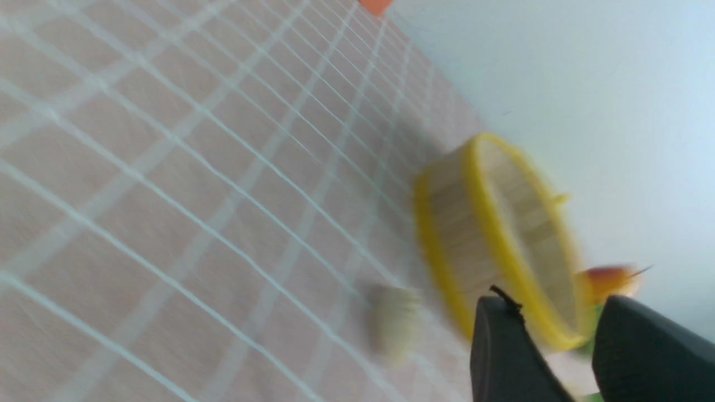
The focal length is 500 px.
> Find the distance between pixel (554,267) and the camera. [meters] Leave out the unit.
0.565
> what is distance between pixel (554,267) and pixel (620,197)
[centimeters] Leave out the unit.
38.4
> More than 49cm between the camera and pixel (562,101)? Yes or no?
yes
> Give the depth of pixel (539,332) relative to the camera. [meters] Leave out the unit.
0.390
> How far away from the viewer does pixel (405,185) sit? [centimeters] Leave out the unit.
51.3
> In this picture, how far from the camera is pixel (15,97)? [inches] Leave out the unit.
8.6
